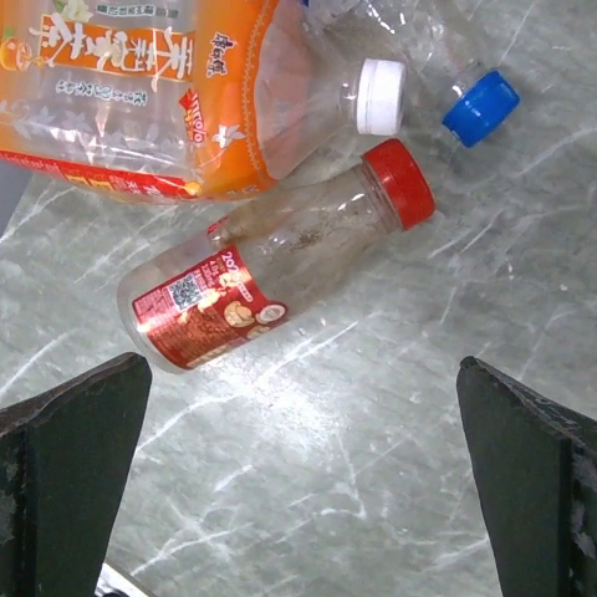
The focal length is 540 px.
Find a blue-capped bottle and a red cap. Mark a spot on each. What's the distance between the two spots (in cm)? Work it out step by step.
Blue-capped bottle: pixel (418, 31), depth ≈ 22.4 cm
Red cap: pixel (388, 161), depth ≈ 23.2 cm
Gap in the image plane ≈ 5.4 cm
Depth gap = 23.2 − 22.4 = 0.8 cm
Distance = √(gap in the image plane² + depth gap²) = √(5.4² + 0.8²) = 5.5 cm
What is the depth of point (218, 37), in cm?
20.4
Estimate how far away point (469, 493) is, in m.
0.274
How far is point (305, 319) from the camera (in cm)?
28.2
